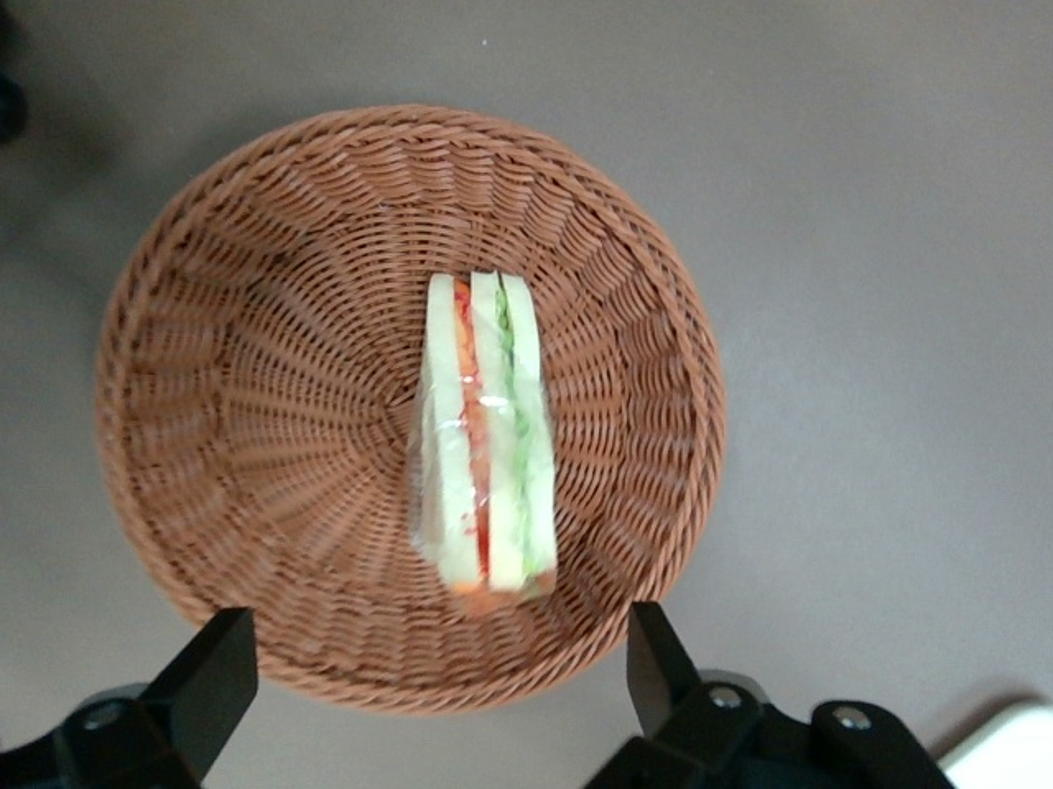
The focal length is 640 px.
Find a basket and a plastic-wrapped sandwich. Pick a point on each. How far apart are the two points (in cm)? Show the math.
Basket: pixel (265, 327), depth ≈ 32.7 cm
Plastic-wrapped sandwich: pixel (487, 469), depth ≈ 24.9 cm
Gap across the image ≈ 13.6 cm
Depth gap = 32.7 - 24.9 = 7.8 cm
Straight-line distance = √(gap across the image² + depth gap²) = √(13.6² + 7.8²) = 15.7 cm
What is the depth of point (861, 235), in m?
0.35
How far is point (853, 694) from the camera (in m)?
0.40
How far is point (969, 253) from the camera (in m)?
0.35
